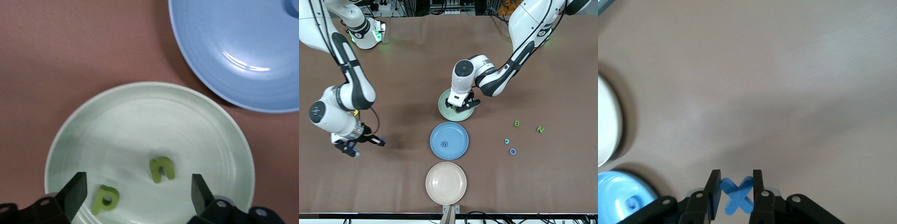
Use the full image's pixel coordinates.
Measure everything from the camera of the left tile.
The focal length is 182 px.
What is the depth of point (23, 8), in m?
0.169
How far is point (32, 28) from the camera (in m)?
0.171
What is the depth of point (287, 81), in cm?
17.6
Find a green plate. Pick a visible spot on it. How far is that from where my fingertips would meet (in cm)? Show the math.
Where the fingertips would meet: at (139, 182), depth ≈ 16.4 cm
Green plate: at (224, 136), depth ≈ 17.8 cm
Forward = object depth - fingertip depth = 17.8 - 16.4 = 1.4 cm
Right of the fingertips ≈ 8.2 cm
Down from the fingertips ≈ -4.1 cm
Total distance = √(forward² + right² + down²) = √(1.4² + 8.2² + (-4.1)²) = 9.3 cm
